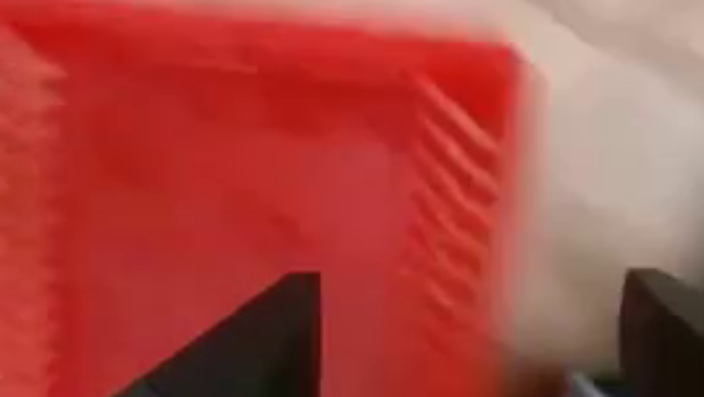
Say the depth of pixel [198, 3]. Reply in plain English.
Around 19.1 centimeters.
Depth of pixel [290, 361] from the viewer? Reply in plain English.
8.4 centimeters.
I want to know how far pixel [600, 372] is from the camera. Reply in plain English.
About 21.4 centimeters.
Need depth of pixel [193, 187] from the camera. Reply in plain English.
I'd say 20.3 centimeters.
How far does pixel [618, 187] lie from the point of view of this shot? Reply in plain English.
20.2 centimeters.
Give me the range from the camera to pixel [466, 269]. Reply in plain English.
About 20.8 centimeters from the camera.
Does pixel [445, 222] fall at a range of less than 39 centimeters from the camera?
Yep
